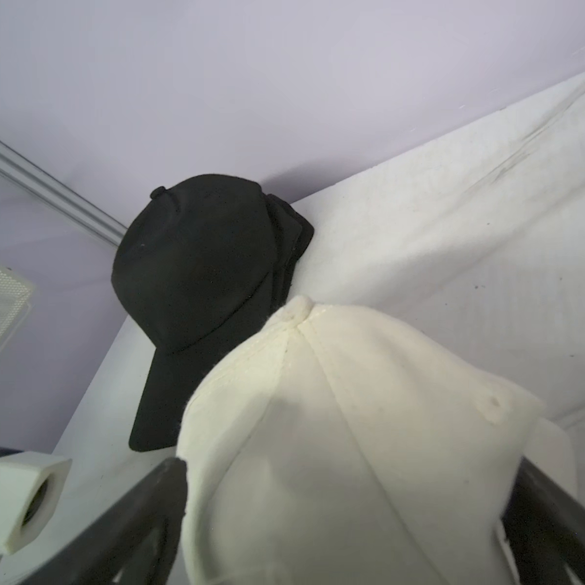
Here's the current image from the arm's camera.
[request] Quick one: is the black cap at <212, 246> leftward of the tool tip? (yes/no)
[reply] yes
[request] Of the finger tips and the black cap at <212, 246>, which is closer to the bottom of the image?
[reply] the finger tips
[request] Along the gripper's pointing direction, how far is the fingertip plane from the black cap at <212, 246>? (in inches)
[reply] approximately 7.2 inches
